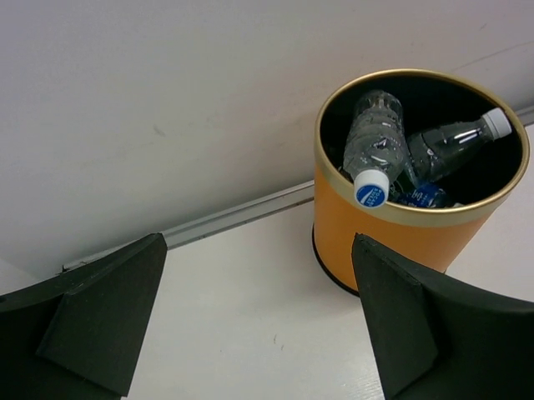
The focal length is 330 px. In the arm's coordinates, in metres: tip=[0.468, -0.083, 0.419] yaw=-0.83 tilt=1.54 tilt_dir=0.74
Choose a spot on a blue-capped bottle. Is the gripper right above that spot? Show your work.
Blue-capped bottle: pixel (374, 143)
Spot straight below the gripper: (302, 386)
Error right in the picture ≈ 0.099 m
Error up in the picture ≈ 0.164 m
Picture right, in the arm's axes = (cos(yaw), sin(yaw)) = (cos(-0.83), sin(-0.83)) = (0.675, -0.738)
Picture up, in the arm's axes = (-sin(yaw), cos(yaw)) = (0.738, 0.675)
Move = error right × picture right + error up × picture up = 0.099 × (0.675, -0.738) + 0.164 × (0.738, 0.675) = (0.188, 0.038) m
New position = tip + move = (0.468, -0.083) + (0.188, 0.038) = (0.656, -0.045) m
Distance to move = √(0.188² + 0.038²) = 0.192 m
Lined up (within 0.02 m)? 0.192 ≥ 0.02, so no
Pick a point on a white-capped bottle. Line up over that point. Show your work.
White-capped bottle: pixel (455, 142)
Spot straight below the gripper: (302, 386)
Error right in the picture ≈ 0.201 m
Error up in the picture ≈ 0.199 m
Picture right, in the arm's axes = (cos(yaw), sin(yaw)) = (cos(-0.83), sin(-0.83)) = (0.675, -0.738)
Picture up, in the arm's axes = (-sin(yaw), cos(yaw)) = (0.738, 0.675)
Move = error right × picture right + error up × picture up = 0.201 × (0.675, -0.738) + 0.199 × (0.738, 0.675) = (0.283, -0.014) m
New position = tip + move = (0.468, -0.083) + (0.283, -0.014) = (0.751, -0.097) m
Distance to move = √(0.283² + (-0.014)²) = 0.283 m
Lined up already (within 0.02 m)? 0.283 ≥ 0.02, so no
